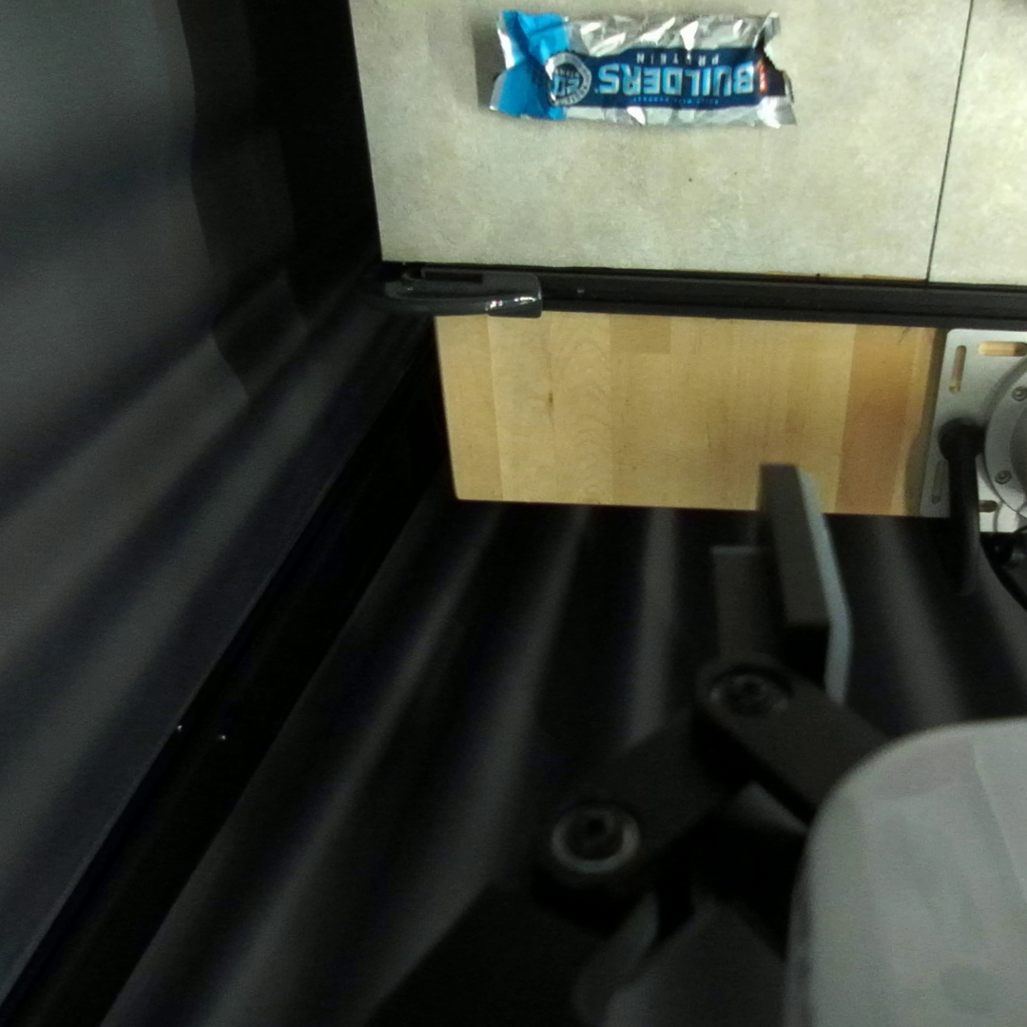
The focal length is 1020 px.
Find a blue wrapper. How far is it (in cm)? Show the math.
Location: (624, 69)
Endpoints: (505, 67), (779, 71)
Size in the image = sqrt((779 - 505)**2 + (71 - 67)**2) = 274 px
Real size ~ 13.4 cm
Distance from the camera = focal length * real size / size in the image = 1020 * 13.4 / 274 = 49.9 cm
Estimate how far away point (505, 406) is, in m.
0.62
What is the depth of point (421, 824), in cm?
71.1
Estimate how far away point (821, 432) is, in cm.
61.5
